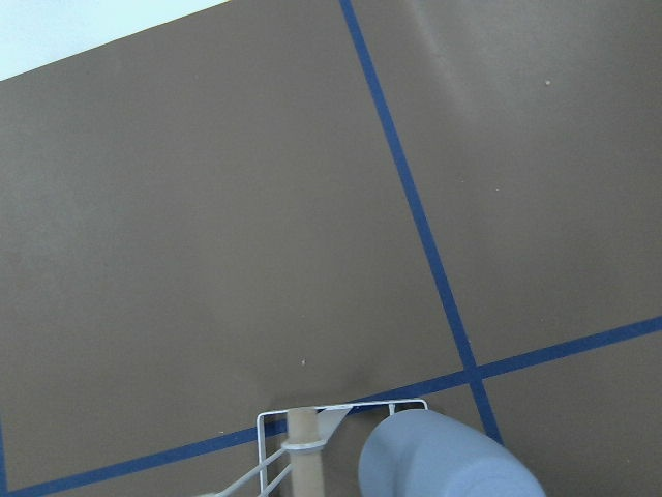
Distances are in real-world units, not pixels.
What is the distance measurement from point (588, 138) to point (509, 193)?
3.16 inches

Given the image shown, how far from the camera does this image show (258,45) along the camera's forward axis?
0.464m

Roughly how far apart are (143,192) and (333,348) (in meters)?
0.229

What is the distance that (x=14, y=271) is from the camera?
449mm

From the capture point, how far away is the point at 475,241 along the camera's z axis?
0.395m

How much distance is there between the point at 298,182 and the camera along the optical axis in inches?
16.86

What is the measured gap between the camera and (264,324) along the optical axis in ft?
1.328

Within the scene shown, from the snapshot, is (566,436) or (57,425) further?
(57,425)

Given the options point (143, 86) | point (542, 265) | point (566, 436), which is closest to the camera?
point (566, 436)

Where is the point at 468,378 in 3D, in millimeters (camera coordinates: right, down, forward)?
(107, 99, 374)

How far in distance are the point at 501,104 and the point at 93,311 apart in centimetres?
40.3

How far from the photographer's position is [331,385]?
0.387 meters

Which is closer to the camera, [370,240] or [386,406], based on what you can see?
[386,406]

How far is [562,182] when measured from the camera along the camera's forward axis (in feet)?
1.296

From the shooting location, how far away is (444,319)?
38.5 centimetres

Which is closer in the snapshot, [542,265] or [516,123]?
[542,265]

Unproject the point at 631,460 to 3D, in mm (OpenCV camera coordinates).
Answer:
(218, 152, 346)

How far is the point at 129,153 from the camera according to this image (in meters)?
0.459

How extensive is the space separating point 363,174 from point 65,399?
32.4 centimetres

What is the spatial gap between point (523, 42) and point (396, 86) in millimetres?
118

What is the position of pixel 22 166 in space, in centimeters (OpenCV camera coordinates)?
(-30.5, -8.3, 47.3)

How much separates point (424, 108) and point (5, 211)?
41.0cm

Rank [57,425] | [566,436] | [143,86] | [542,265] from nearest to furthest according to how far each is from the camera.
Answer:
1. [566,436]
2. [542,265]
3. [57,425]
4. [143,86]
